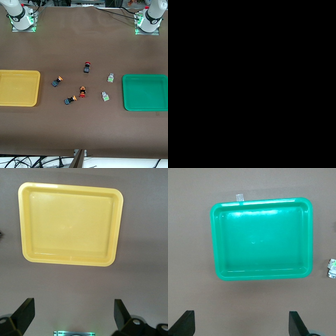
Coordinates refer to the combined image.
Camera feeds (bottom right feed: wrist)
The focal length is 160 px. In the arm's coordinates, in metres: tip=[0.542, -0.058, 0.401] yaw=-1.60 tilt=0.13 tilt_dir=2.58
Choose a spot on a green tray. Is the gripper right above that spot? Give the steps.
Green tray: at (261, 238)
Going straight down, the gripper lands at: (257, 248)
Gap right in the image ≈ 0.016 m
Gap up in the image ≈ 0.036 m
Image right, in the arm's axes = (cos(yaw), sin(yaw)) = (cos(-1.60), sin(-1.60)) = (-0.029, -1.000)
Image up, in the arm's axes = (-sin(yaw), cos(yaw)) = (1.000, -0.029)
Move = gap right * image right + gap up * image up = 0.016 * (-0.029, -1.000) + 0.036 * (1.000, -0.029) = (0.036, -0.017) m
Target = tip + move = (0.542, -0.058) + (0.036, -0.017) = (0.578, -0.075) m
Length of the move = sqrt(0.036^2 + (-0.017)^2) = 0.040 m
Lined up (within 0.02 m)? 0.040 >= 0.02, so no
